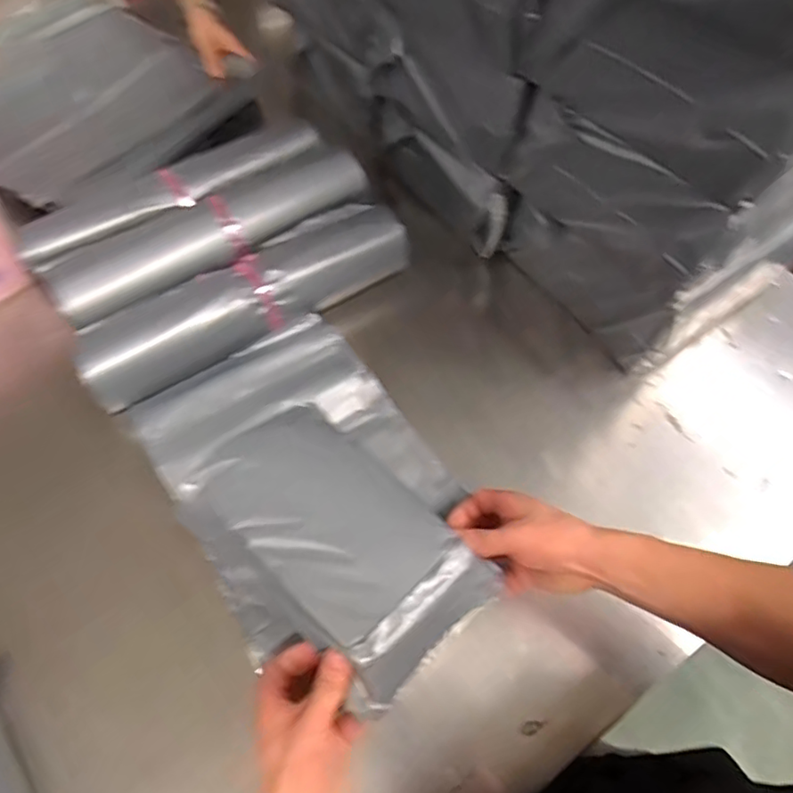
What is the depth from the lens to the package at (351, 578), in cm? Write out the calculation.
Edge pixels: (232, 444), (439, 641)
Actual size across the line of sight ≈ 24.9 cm
Size in the image = √((439 − 232)² + (641 − 444)²) = 286 px
Focal length ≈ 610 px
Distance = focal length × actual size / size in the image = 610 × 24.9 / 286 = 53.1 cm
